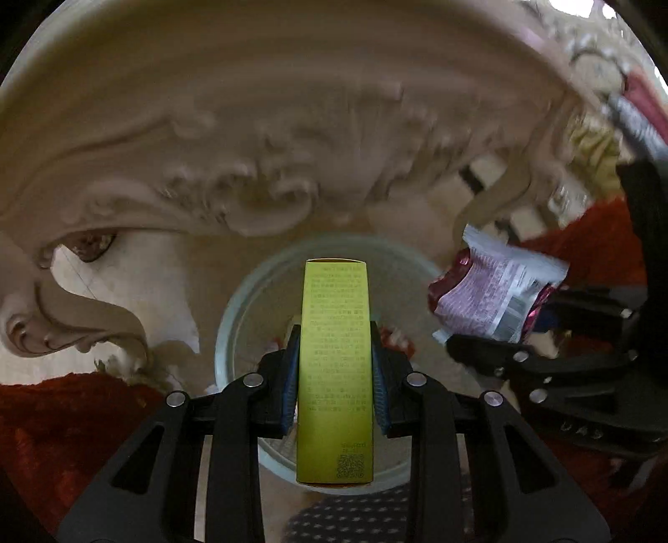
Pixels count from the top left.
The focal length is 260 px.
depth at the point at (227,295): 458 millimetres
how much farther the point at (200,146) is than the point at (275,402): 43 millimetres
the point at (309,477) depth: 69 millimetres
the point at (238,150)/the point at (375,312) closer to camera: the point at (238,150)
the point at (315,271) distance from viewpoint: 114 millimetres
